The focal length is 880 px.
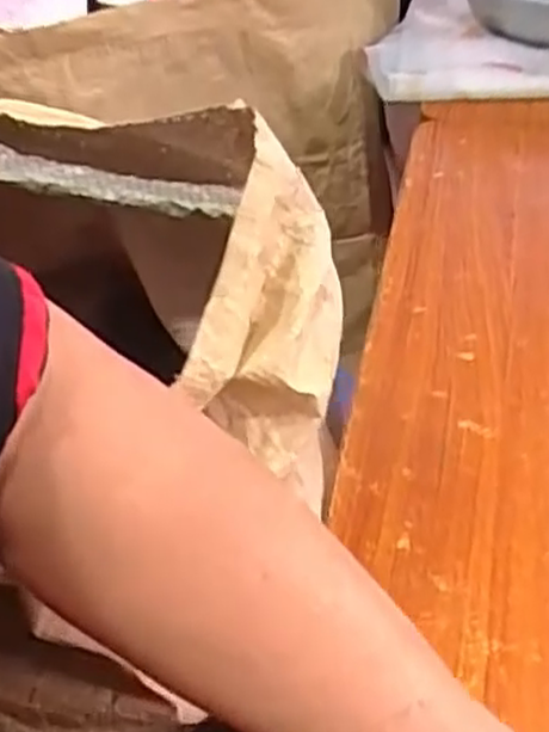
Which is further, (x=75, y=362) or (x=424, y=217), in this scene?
(x=424, y=217)

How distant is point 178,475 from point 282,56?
0.59 metres

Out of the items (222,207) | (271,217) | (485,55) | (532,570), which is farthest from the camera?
(485,55)

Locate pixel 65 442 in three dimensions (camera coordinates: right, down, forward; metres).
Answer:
(-0.059, 0.022, 0.251)

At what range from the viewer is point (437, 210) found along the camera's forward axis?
62.7 cm

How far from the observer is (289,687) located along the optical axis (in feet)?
0.83

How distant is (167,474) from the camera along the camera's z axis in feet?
0.87

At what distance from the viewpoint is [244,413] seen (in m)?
0.35

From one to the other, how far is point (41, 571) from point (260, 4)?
588 mm

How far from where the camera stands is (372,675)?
0.819ft

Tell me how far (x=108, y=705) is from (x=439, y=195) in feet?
1.36

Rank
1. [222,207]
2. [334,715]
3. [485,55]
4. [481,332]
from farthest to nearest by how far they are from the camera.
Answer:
[485,55] → [481,332] → [222,207] → [334,715]

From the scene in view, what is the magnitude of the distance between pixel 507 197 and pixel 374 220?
278 millimetres

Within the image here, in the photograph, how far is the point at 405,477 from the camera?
1.559ft

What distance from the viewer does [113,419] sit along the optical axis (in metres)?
0.26

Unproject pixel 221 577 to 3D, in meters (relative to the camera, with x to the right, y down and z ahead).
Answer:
(-0.015, 0.061, 0.257)

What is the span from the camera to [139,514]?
25.5cm

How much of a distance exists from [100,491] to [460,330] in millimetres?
344

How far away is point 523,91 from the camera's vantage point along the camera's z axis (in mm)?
740

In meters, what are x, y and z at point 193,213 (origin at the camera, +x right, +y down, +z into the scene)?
(-0.035, -0.067, 0.385)

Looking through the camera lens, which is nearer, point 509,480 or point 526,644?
point 526,644

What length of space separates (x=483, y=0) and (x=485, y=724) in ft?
2.42
